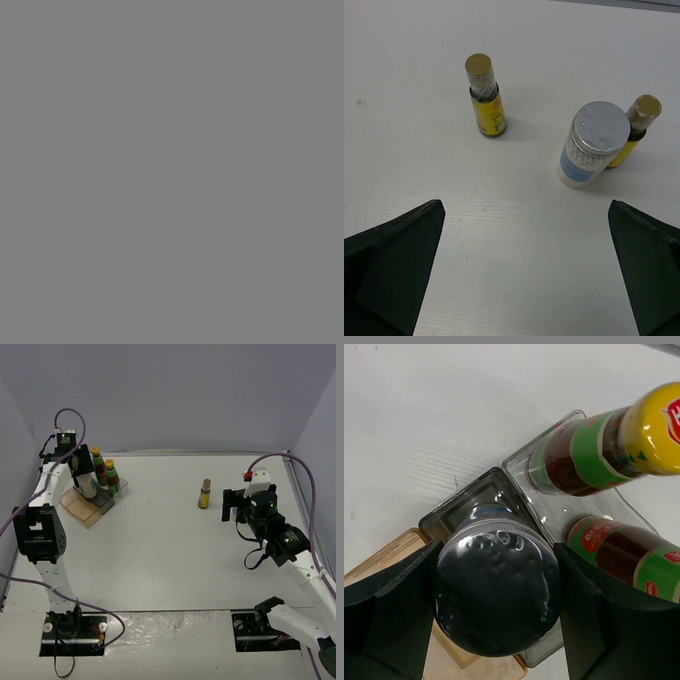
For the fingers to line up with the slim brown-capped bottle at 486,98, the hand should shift 4.6 cm left.
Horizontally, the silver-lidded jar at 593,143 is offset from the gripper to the right.
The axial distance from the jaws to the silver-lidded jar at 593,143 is 11.3 cm.
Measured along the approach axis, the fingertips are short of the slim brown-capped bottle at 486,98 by 19.4 cm.
